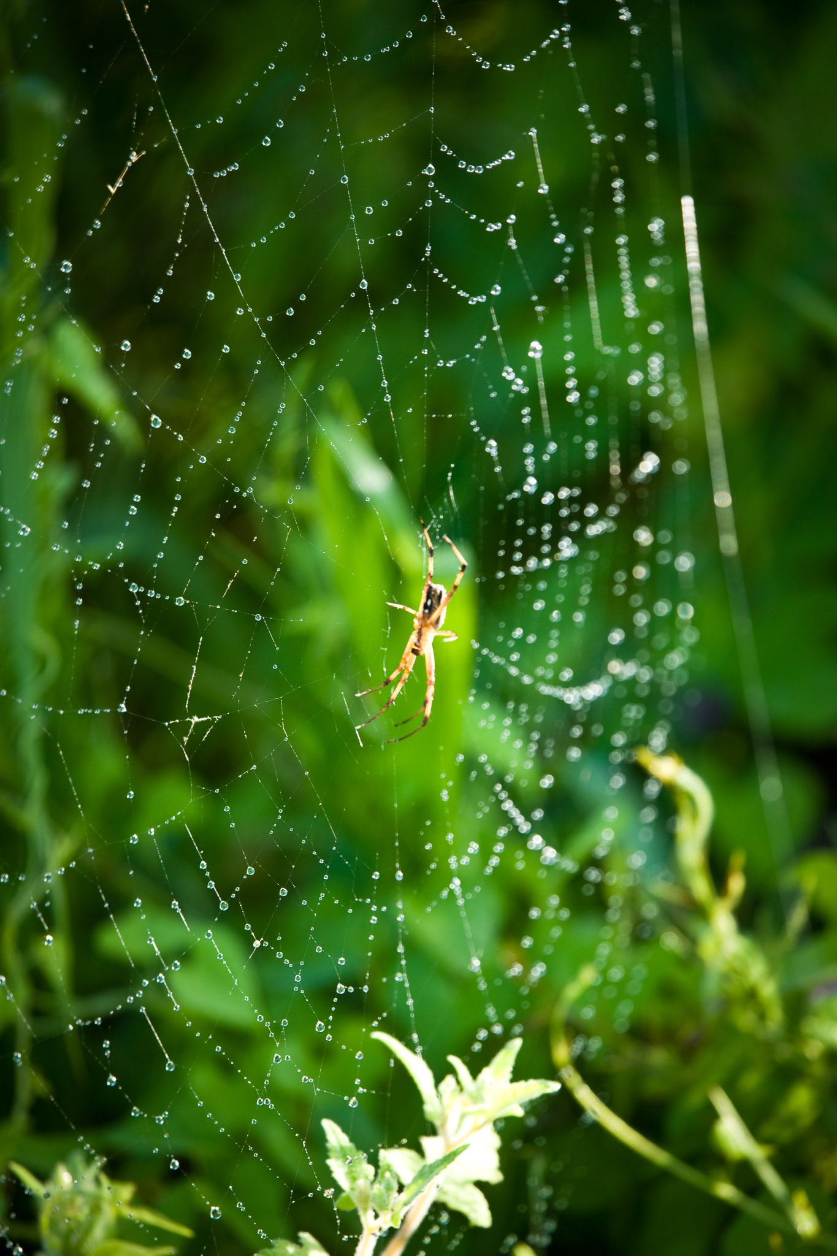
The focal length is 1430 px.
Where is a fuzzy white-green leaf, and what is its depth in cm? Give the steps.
Location: (416, 1074)
Endpoints: (381, 1030), (441, 1115)
Size in the image = √((441 − 381)² + (1115 − 1030)²) = 104 px
Actual size ≈ 1.5 cm
Distance from the camera = focal length × actual size ÷ size in the image = 1430 × 1.5 ÷ 104 = 20.6 cm
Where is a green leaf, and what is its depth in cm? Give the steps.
Location: (88, 377)
Endpoints: (53, 323), (136, 450)
Size in the image = √((136 − 53)² + (450 − 323)²) = 152 px
Actual size ≈ 2.8 cm
Distance from the camera = focal length × actual size ÷ size in the image = 1430 × 2.8 ÷ 152 = 26.3 cm
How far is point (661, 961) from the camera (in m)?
0.32
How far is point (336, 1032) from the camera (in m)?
0.27
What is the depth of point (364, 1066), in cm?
26.6
